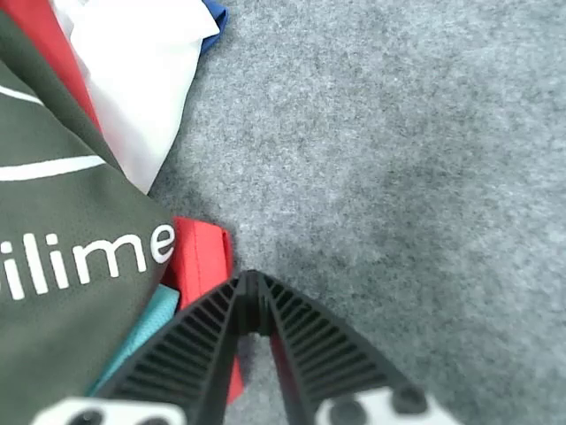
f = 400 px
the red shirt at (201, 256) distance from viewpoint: 15 centimetres
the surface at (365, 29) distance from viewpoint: 19 centimetres
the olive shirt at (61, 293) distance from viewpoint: 12 centimetres
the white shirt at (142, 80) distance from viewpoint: 17 centimetres
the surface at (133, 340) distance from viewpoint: 14 centimetres
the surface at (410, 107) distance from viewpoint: 17 centimetres
